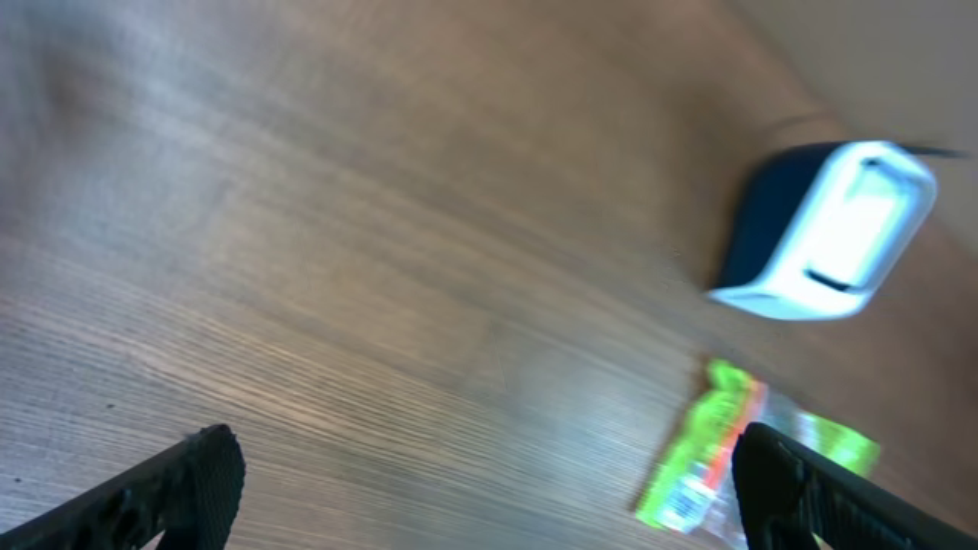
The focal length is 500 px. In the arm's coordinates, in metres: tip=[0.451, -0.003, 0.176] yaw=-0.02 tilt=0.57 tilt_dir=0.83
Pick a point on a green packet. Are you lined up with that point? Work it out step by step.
Green packet: pixel (688, 501)
Spot straight below the gripper: (352, 323)
Gap right in the picture ≈ 0.226 m
Gap up in the picture ≈ -0.133 m
Picture right, in the arm's axes = (cos(yaw), sin(yaw)) = (cos(-0.02), sin(-0.02)) = (1.000, -0.020)
Picture up, in the arm's axes = (-sin(yaw), cos(yaw)) = (0.020, 1.000)
Move = gap right × picture right + gap up × picture up = 0.226 × (1.000, -0.020) + (-0.133) × (0.020, 1.000) = (0.223, -0.138) m
New position = tip + move = (0.451, -0.003) + (0.223, -0.138) = (0.674, -0.141) m
Distance to move = √(0.223² + (-0.138)²) = 0.262 m
Lined up (within 0.02 m)? 0.262 ≥ 0.02, so no
